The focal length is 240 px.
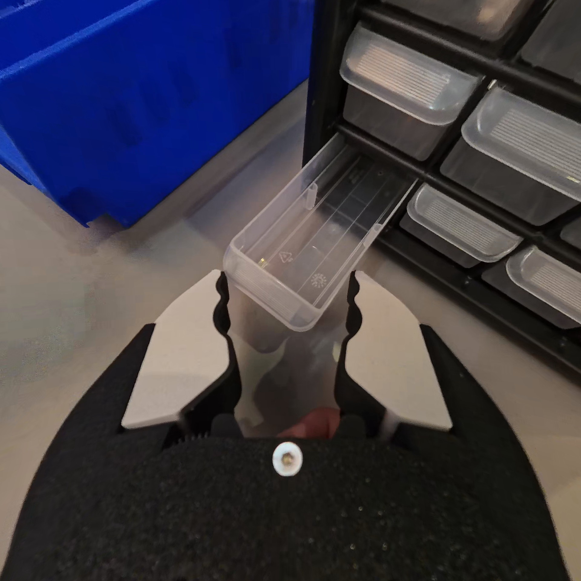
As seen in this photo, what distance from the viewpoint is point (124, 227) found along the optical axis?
189 millimetres

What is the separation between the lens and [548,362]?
15.6 centimetres

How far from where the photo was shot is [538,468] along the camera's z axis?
0.135 m

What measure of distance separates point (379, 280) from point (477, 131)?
0.100m

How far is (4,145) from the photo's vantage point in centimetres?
14.9

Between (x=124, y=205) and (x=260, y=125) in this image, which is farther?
(x=260, y=125)

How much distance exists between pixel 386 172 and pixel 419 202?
0.048 m

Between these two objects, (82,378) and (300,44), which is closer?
(82,378)

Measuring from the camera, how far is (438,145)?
11.5 centimetres

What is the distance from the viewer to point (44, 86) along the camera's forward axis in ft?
0.338

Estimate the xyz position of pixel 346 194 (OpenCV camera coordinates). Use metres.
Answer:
(0.040, -0.068, 0.174)

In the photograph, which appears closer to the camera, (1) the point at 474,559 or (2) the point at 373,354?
(1) the point at 474,559

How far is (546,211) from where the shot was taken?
0.105 m

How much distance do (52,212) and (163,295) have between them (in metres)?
0.121

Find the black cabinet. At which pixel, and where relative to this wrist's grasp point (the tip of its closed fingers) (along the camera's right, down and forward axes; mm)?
(471, 176), offset (86, -44, -28)

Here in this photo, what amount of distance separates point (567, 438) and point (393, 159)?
0.616 feet

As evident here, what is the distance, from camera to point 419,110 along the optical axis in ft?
0.323

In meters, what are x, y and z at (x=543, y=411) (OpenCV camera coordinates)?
(0.152, 0.073, 0.146)
